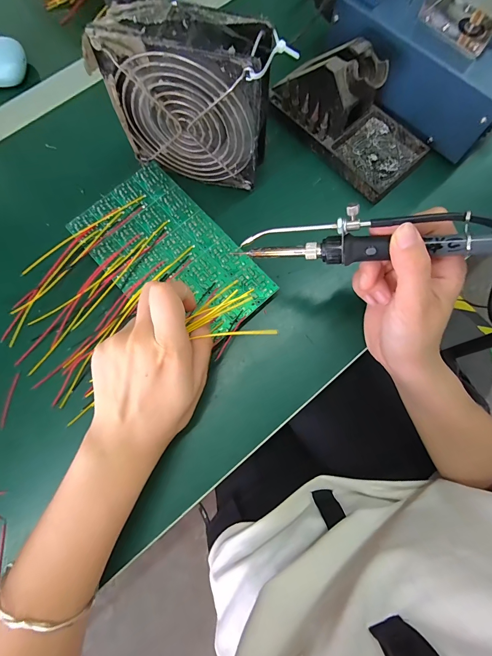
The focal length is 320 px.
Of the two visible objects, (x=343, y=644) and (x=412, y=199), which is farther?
(x=412, y=199)

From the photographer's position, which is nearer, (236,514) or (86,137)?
(86,137)

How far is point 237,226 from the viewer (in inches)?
12.55

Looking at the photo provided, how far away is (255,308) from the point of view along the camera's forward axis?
0.273 metres

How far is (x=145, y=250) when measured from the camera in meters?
0.284

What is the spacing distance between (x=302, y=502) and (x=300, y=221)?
0.314 meters

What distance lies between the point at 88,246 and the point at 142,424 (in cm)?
17.2

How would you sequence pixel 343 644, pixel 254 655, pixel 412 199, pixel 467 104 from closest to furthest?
pixel 343 644, pixel 254 655, pixel 467 104, pixel 412 199

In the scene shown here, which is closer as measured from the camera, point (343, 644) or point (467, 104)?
point (343, 644)

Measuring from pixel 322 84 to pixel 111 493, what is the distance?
14.16 inches

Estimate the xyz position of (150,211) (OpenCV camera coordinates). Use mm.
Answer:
(-88, -108, 293)

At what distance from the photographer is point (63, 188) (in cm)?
35.1

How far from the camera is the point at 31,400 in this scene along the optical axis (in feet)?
0.872

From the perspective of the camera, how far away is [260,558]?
1.085 feet

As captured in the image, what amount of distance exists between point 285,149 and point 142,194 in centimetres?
15.0

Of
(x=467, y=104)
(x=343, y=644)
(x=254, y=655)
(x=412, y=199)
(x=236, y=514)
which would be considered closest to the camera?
(x=343, y=644)

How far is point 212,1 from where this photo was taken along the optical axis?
0.403 meters

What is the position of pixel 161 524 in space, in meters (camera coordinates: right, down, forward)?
(-0.065, 0.152, 0.247)

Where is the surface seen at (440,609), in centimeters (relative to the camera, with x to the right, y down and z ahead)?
(11.9, 17.2, 19.5)

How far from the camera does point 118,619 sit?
0.837 meters

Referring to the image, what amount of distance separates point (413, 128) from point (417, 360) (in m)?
0.246

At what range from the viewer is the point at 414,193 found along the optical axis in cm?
32.4

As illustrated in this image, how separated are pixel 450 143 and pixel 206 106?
0.235m
